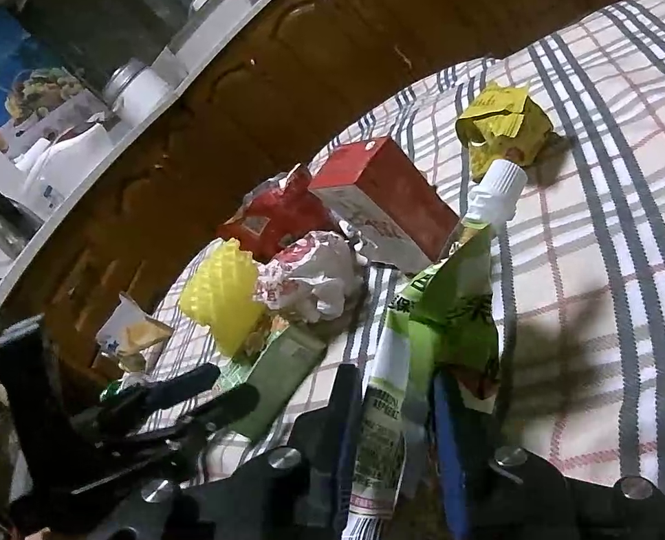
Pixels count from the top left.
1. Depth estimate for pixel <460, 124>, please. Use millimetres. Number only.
239
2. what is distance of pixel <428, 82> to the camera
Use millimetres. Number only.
587
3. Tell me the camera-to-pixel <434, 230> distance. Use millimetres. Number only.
210
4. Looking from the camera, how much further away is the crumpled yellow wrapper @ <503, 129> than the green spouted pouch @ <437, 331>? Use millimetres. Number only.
80
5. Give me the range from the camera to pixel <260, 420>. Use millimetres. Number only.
271
